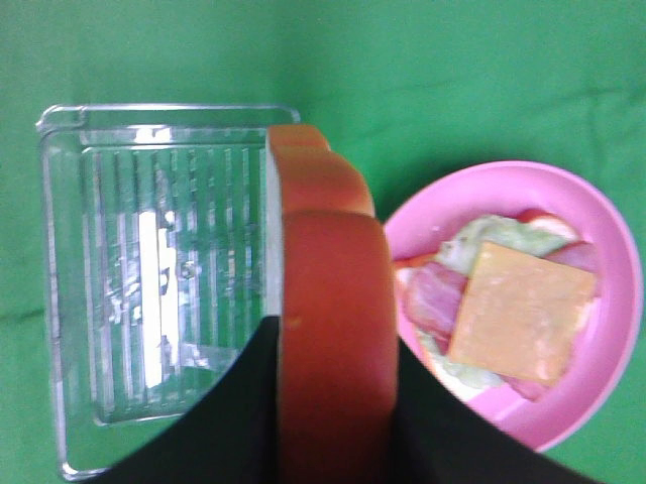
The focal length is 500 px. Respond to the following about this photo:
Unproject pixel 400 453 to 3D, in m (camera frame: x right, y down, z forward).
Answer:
(0.012, 0.034, 0.074)

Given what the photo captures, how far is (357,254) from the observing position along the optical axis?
3.10 inches

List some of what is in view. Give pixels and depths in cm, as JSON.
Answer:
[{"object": "cheese slice", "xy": [519, 313], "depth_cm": 33.0}]

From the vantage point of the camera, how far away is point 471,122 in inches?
13.67

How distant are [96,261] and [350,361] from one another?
275 millimetres

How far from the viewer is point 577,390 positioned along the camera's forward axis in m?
0.364

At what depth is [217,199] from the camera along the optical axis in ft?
1.047

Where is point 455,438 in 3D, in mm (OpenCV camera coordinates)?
(19, 30, 69)

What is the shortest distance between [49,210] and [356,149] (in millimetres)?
194

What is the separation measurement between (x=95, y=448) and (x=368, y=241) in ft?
1.033

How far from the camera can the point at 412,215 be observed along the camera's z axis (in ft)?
1.092

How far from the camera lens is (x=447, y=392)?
83 millimetres

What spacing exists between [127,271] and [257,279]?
0.081 m

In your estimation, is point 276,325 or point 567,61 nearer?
point 276,325

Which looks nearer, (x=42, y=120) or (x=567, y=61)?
(x=42, y=120)

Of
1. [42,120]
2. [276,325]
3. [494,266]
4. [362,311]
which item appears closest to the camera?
[362,311]

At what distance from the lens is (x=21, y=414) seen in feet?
1.012

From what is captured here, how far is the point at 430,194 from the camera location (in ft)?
1.052
